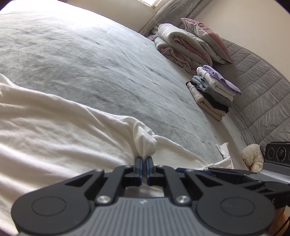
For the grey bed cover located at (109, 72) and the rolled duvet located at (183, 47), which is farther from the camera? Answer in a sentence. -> Of the grey bed cover located at (109, 72) and the rolled duvet located at (183, 47), the one sitting further away is the rolled duvet.
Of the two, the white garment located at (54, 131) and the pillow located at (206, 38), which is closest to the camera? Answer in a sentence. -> The white garment located at (54, 131) and the pillow located at (206, 38) differ in depth, and the closer of them is the white garment.
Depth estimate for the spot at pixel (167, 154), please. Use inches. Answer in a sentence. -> From the lens, the spot at pixel (167, 154) is about 8.1 in away.
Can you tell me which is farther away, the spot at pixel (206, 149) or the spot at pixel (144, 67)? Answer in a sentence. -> Ranking the spot at pixel (206, 149) and the spot at pixel (144, 67) by depth, the farther comes out as the spot at pixel (144, 67).
